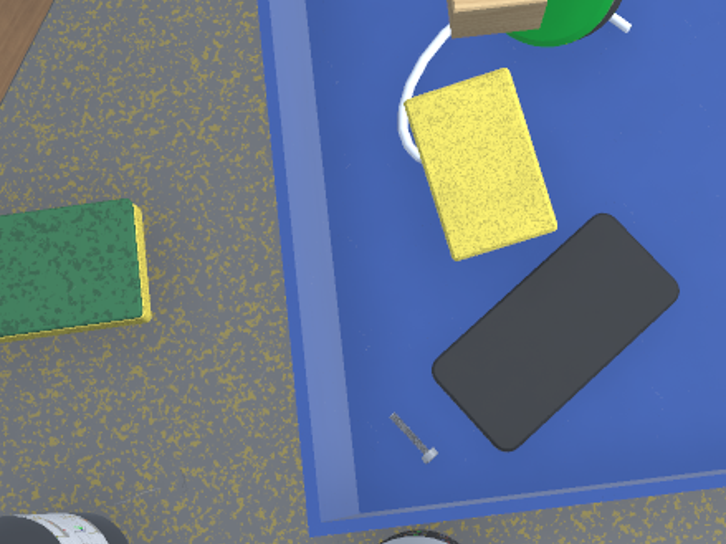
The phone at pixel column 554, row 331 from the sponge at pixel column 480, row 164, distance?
4.2 inches
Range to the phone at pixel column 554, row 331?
27.0 inches
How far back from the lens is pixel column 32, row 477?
27.6 inches
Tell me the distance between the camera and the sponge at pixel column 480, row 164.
25.9 inches
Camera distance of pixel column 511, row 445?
26.6 inches
